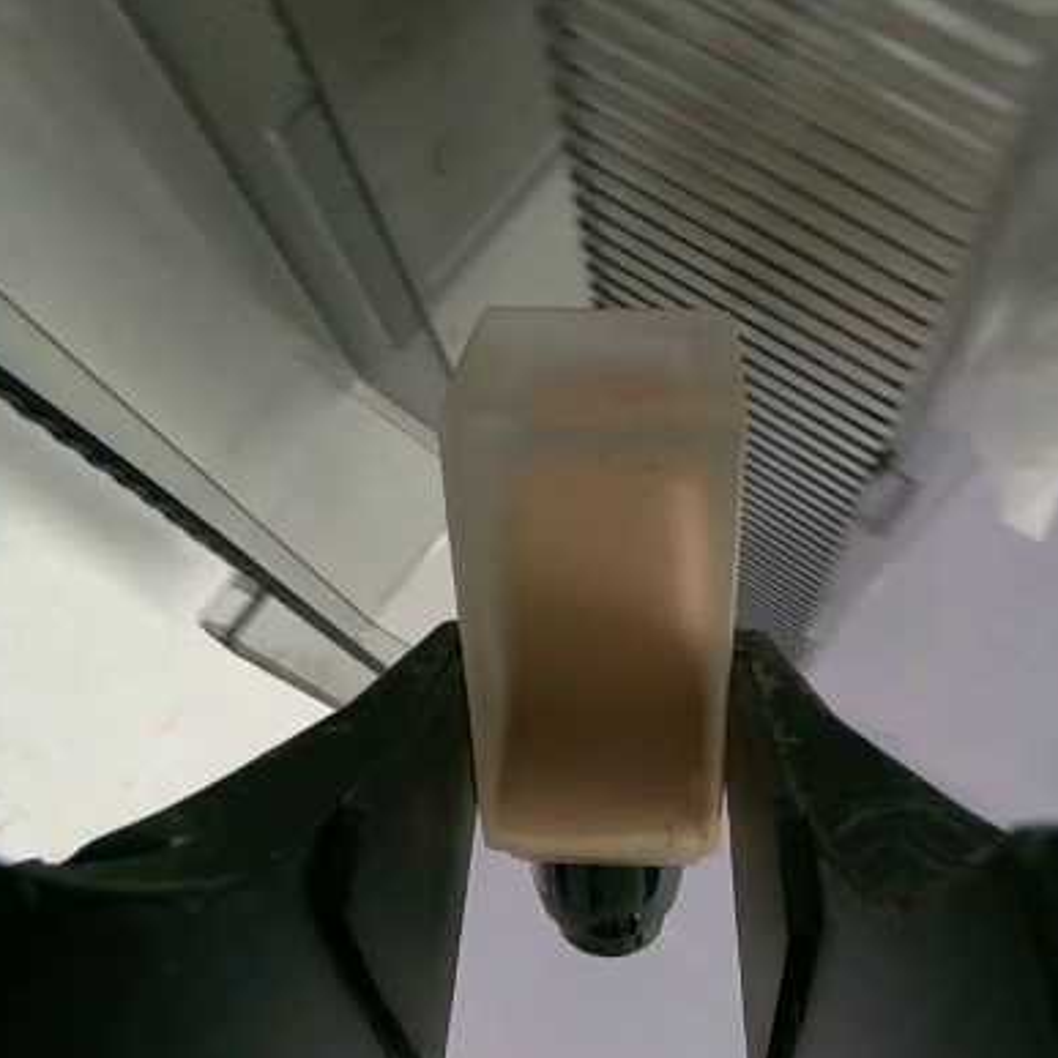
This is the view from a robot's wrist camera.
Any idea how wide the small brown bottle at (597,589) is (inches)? Roughly 1.3 inches
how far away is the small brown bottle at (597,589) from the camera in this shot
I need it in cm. Roughly 12.2 centimetres
